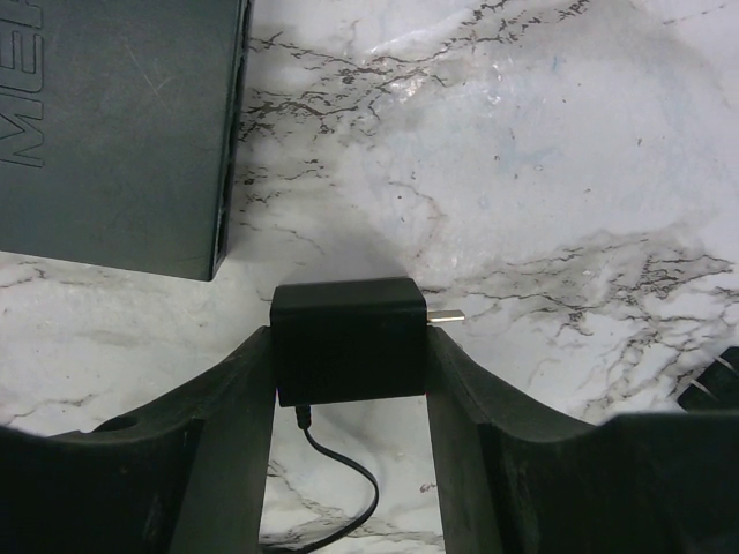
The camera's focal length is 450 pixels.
Question: Is the spot at pixel (700, 234) more than 0.08 meters from where the picture was taken? Write 1 for yes and 0 for no.
Answer: 1

Question: So is the spot at pixel (694, 345) further from the camera than 0.43 meters, would you say? Write 1 for yes and 0 for no.
Answer: 0

Question: Give me the direct distance from the spot at pixel (191, 398) to the spot at pixel (700, 234). Tell me briefly.
Answer: Roughly 0.188 meters in a straight line.

Question: Distance of the spot at pixel (191, 398) from the lens? Tell me briefly.
Answer: About 0.088 meters.

Question: Say which is more distant from the camera: the spot at pixel (359, 182) or the spot at pixel (426, 441). Tell me briefly.
Answer: Looks like the spot at pixel (426, 441).

Question: Which is more close to camera, the spot at pixel (207, 344) or the spot at pixel (363, 498)? Answer in a sentence.
Answer: The spot at pixel (207, 344) is nearer.

Question: What distance separates the spot at pixel (363, 498) from the spot at pixel (694, 345)? Answer in a sentence.
Answer: They're about 0.156 meters apart.

